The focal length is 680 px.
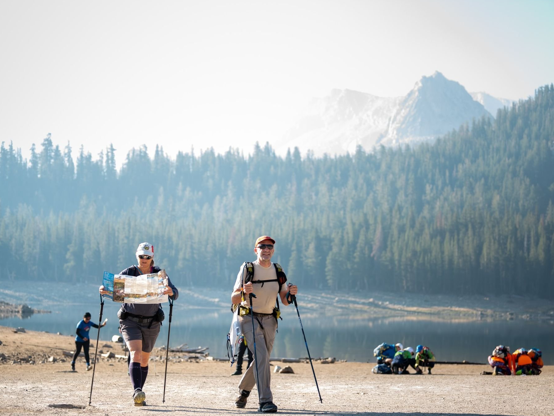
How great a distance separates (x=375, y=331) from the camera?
5565 centimetres

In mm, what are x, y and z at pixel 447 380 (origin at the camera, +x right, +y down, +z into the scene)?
(4272, 4327, 17139)

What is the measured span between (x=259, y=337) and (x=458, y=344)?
3664 centimetres

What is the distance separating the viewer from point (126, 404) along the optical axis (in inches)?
454

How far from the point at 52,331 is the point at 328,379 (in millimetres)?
31625

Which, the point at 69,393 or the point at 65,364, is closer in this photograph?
the point at 69,393

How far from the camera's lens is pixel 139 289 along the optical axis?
445 inches

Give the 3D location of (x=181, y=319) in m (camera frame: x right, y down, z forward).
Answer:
(-9.77, 11.38, 69.58)

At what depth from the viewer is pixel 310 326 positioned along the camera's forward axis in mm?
62852

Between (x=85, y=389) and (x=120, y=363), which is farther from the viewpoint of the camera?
(x=120, y=363)

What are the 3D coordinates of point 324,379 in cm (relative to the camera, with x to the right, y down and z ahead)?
(126, 457, 1813)

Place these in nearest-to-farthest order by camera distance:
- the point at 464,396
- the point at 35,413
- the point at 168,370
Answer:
the point at 35,413 < the point at 464,396 < the point at 168,370

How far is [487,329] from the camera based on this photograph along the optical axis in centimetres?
6218

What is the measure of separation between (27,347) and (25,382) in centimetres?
1195

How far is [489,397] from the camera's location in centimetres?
1249

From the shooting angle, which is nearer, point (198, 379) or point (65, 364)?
point (198, 379)

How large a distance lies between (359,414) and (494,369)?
1148cm

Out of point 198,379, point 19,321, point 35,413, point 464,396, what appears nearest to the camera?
point 35,413

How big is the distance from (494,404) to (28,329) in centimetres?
3799

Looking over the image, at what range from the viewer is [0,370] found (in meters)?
18.1

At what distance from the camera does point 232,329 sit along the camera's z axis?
36.4 ft

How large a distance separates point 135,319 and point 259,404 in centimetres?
251

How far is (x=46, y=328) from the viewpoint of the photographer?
47.2m
